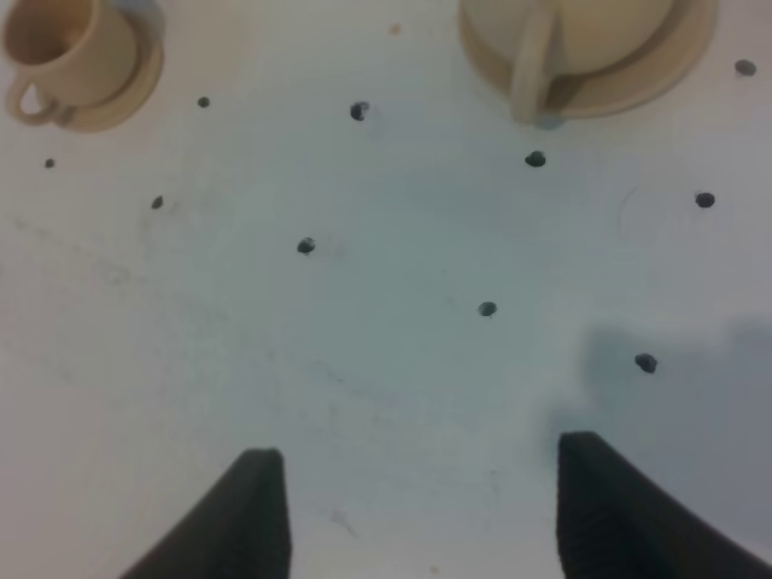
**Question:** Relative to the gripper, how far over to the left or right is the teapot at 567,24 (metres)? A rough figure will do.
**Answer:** 0.07 m to the right

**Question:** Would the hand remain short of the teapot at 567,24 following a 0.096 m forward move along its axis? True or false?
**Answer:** True

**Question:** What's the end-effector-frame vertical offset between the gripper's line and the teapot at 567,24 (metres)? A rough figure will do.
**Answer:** 0.06 m up

